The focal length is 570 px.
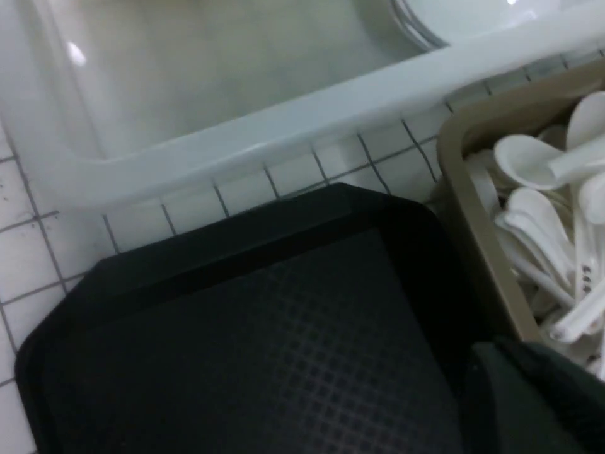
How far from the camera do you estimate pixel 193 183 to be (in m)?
0.275

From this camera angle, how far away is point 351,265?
0.415 metres

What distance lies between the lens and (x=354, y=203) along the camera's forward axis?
39.9 cm

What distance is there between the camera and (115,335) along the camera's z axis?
1.226ft

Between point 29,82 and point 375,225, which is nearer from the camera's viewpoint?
point 29,82

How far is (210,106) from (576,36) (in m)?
0.245

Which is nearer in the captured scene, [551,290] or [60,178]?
[60,178]

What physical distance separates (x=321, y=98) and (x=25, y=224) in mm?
225

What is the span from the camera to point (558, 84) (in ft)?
1.254

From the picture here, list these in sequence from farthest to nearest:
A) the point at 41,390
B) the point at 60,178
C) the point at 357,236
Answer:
the point at 357,236, the point at 41,390, the point at 60,178

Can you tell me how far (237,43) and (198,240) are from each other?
167mm

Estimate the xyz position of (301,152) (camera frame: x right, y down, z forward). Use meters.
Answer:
(-0.001, -0.056, 0.429)

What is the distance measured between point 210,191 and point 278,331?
0.367 ft

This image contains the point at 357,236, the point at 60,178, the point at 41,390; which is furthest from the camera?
the point at 357,236

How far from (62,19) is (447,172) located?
0.299m

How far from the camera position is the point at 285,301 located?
0.401 metres

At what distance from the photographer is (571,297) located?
0.377 metres

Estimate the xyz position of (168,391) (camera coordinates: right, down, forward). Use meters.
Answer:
(-0.087, 0.108, 0.372)

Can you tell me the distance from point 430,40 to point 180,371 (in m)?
0.292

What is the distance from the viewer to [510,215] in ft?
1.165

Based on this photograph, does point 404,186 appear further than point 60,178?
Yes

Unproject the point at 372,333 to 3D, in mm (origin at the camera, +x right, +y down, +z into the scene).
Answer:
(50, 76, 407)

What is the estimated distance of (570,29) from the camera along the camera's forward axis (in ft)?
1.064
